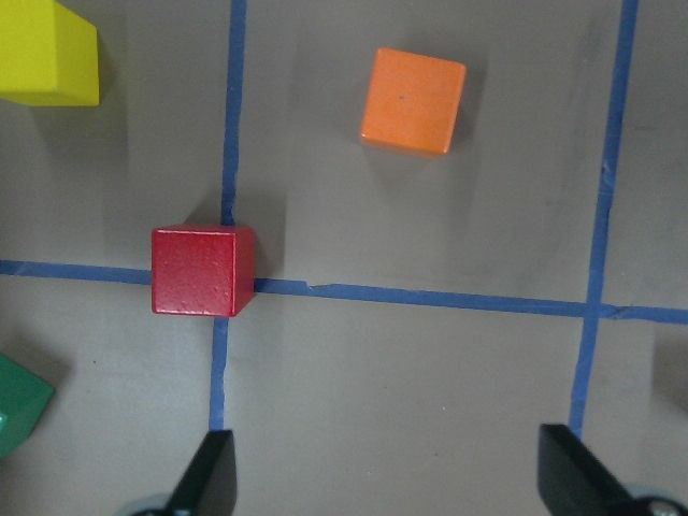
[request] Is the green cube at (25, 392) the wrong answer to 'which is more to the left in this image, the green cube at (25, 392) or the red block at (204, 273)?'
[reply] no
[request] The green cube at (25, 392) should sit in the middle of the final image. Trimming is not allowed, only adding canvas: which side, left or right?
[reply] left
[request] Could the gripper sweep through the whole left half of the photo and hit the red block at (204, 273)?
[reply] yes
